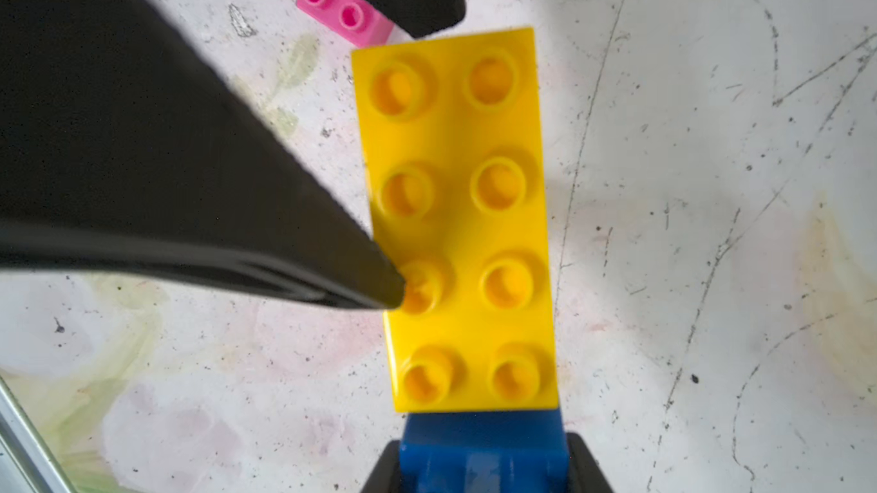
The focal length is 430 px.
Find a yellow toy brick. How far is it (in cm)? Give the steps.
Location: (445, 93)
Endpoints: (442, 39), (475, 410)
Size in pixels = √((475 - 442)² + (410 - 39)²) = 372 px
Actual size ≈ 6.3 cm
Depth = focal length · actual size / size in pixels = 430 · 6.3 / 372 = 7.3 cm
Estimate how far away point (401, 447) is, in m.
0.081
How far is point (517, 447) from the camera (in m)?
0.081
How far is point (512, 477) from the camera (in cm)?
7.9
